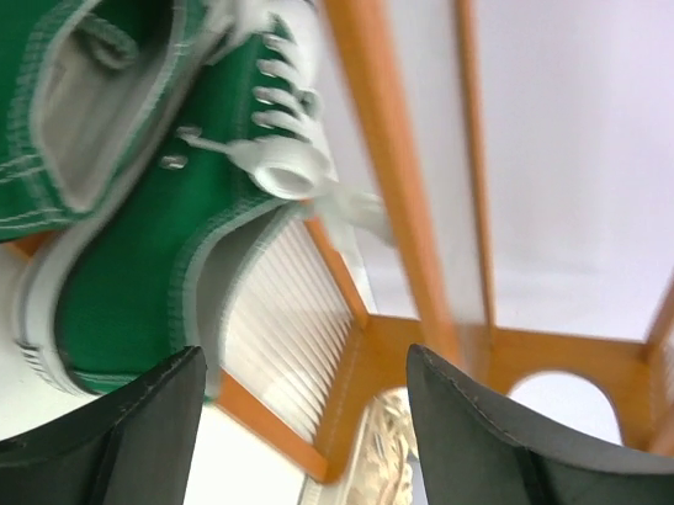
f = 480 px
The green shoe at pixel (x=137, y=283), relative to the gripper: left side or right side? Reply in plain English. -> The answer is left.
How far into the scene is the green shoe at pixel (x=137, y=283), counting from the camera in inches? Roughly is fine. Reply in plain English. -> The green shoe at pixel (x=137, y=283) sits about 7 in away.
